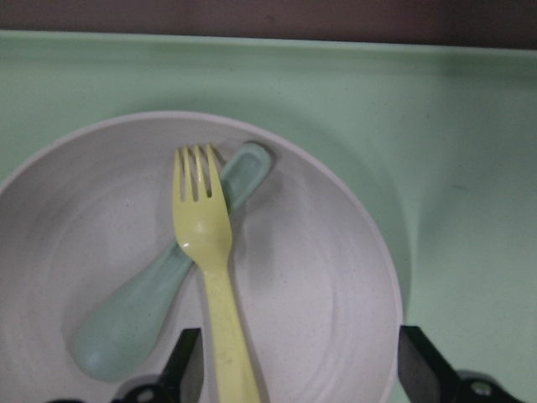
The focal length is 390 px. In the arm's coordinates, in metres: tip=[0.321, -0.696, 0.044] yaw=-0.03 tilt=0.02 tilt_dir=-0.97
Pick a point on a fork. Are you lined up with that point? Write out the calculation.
Fork: at (204, 240)
Where the gripper would land: (293, 308)
Error right in the image ≈ -0.040 m
Error up in the image ≈ 0.040 m
Image right, in the arm's axes = (cos(yaw), sin(yaw)) = (cos(-0.03), sin(-0.03)) = (1.000, -0.030)
Image up, in the arm's axes = (-sin(yaw), cos(yaw)) = (0.030, 1.000)
Move = error right × image right + error up × image up = -0.040 × (1.000, -0.030) + 0.040 × (0.030, 1.000) = (-0.039, 0.041) m
New position = tip + move = (0.321, -0.696) + (-0.039, 0.041) = (0.282, -0.655) m
Distance to move = √((-0.039)² + 0.041²) = 0.057 m
Lined up (within 0.02 m)? 0.057 ≥ 0.02, so no
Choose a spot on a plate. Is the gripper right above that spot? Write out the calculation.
Plate: at (319, 285)
Where the gripper would land: (293, 308)
Error right in the image ≈ 0.014 m
Error up in the image ≈ 0.011 m
Image right, in the arm's axes = (cos(yaw), sin(yaw)) = (cos(-0.03), sin(-0.03)) = (1.000, -0.030)
Image up, in the arm's axes = (-sin(yaw), cos(yaw)) = (0.030, 1.000)
Move = error right × image right + error up × image up = 0.014 × (1.000, -0.030) + 0.011 × (0.030, 1.000) = (0.014, 0.011) m
New position = tip + move = (0.321, -0.696) + (0.014, 0.011) = (0.335, -0.685) m
Distance to move = √(0.014² + 0.011²) = 0.018 m
Lined up (within 0.02 m)? 0.018 < 0.02, so yes
